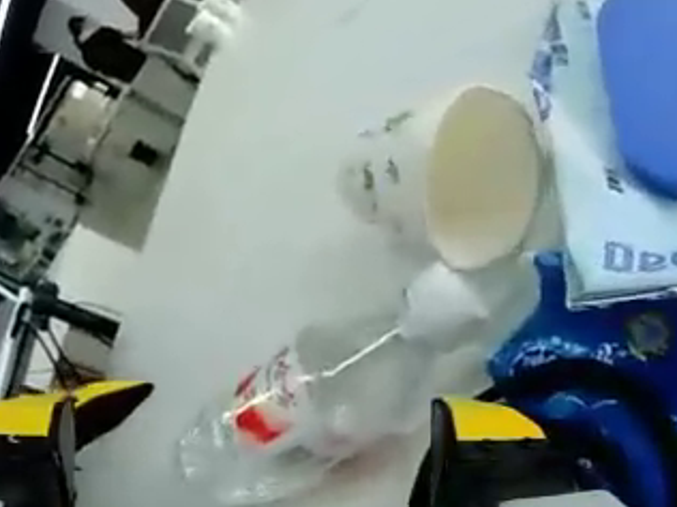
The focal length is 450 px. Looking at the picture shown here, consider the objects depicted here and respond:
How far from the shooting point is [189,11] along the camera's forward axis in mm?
2385

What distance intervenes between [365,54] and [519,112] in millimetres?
230

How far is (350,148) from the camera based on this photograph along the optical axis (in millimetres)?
225

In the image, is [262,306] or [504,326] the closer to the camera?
[504,326]

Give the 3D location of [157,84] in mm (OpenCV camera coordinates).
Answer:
(-1446, -1378, 3288)

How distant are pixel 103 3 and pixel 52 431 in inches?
211.88

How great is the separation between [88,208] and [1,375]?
4.76 metres

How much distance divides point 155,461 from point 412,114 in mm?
349

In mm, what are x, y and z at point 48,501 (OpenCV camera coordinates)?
(-49, 48, 61)

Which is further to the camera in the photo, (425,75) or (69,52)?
(69,52)

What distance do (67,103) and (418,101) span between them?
5171 millimetres

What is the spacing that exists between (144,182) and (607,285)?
487.8 centimetres

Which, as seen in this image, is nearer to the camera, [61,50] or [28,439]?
[28,439]

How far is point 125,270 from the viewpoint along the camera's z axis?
6.401ft

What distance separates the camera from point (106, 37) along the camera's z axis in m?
2.91

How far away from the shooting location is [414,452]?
7.18 inches

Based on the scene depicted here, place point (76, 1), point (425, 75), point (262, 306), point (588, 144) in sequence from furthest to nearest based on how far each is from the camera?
point (76, 1)
point (262, 306)
point (425, 75)
point (588, 144)

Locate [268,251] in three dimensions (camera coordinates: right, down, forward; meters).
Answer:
(-0.055, -0.002, 0.355)

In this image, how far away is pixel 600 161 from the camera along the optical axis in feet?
0.43

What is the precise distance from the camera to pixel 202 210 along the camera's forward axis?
0.52m

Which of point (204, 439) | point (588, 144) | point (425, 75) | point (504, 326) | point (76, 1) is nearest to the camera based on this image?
point (588, 144)

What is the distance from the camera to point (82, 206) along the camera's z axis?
446.6 cm

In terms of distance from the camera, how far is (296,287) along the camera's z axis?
0.997 ft
